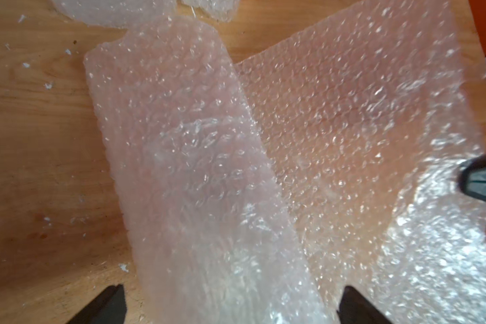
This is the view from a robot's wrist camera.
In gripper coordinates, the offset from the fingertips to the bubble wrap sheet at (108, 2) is 8.9 centimetres to the left, 11.7 centimetres up and 13.0 centimetres forward.
